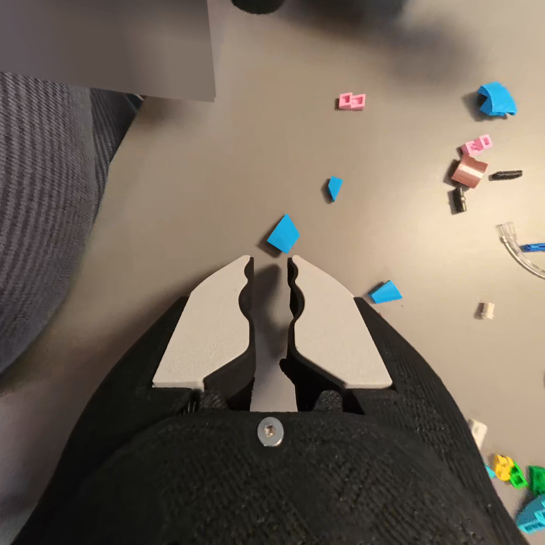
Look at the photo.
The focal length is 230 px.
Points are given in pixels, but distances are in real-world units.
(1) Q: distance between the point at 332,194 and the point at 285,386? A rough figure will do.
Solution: 5 inches
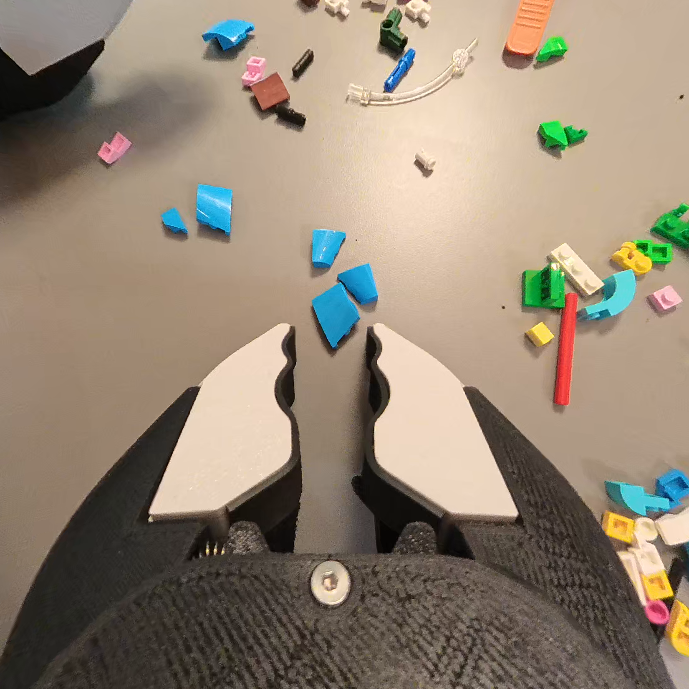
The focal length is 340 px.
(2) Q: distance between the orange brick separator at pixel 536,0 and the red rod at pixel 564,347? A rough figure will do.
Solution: 7 inches
